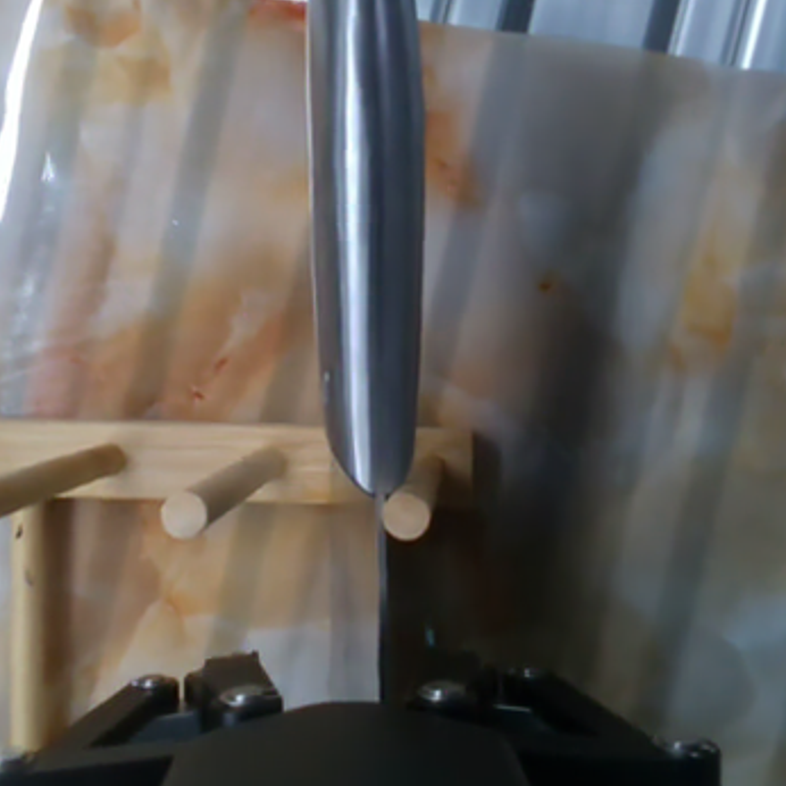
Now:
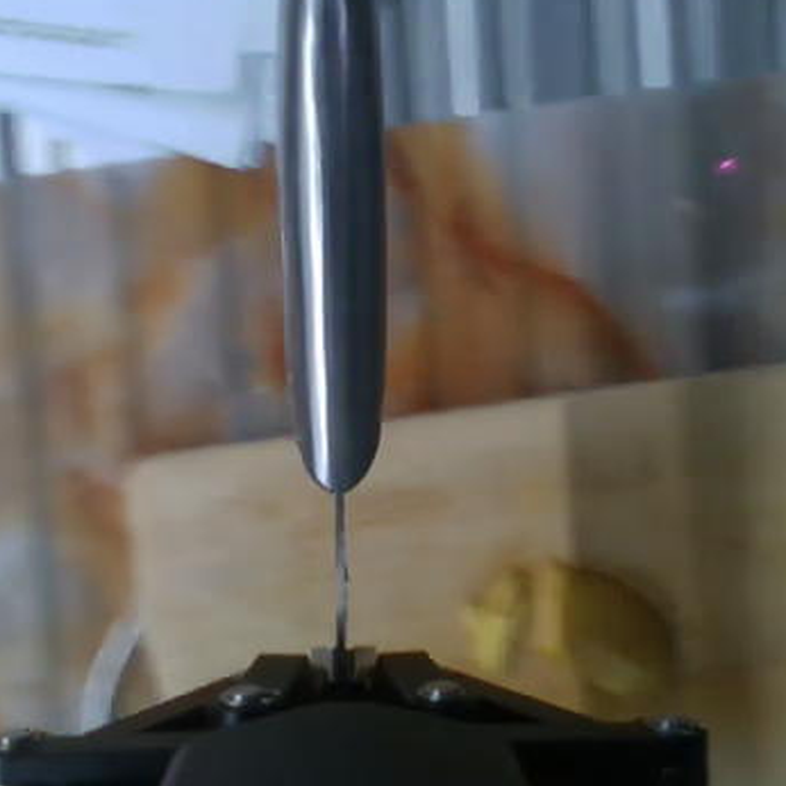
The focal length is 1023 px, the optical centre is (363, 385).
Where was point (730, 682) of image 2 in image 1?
out of view
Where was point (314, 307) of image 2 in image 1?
moved
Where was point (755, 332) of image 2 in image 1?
out of view
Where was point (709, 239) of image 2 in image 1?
out of view
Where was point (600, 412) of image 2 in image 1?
out of view
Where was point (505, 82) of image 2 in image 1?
out of view
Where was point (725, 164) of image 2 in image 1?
out of view
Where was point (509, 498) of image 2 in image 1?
out of view
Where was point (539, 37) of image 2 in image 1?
out of view
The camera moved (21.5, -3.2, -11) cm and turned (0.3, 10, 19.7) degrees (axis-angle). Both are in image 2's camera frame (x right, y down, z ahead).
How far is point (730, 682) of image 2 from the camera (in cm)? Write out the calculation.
Match in image 1: out of view, so can't triangulate
Depth by eye ~ 41.5 cm
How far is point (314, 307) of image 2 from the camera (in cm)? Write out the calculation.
Match in image 1: it moved, so can't triangulate
Depth by eye ~ 15.3 cm
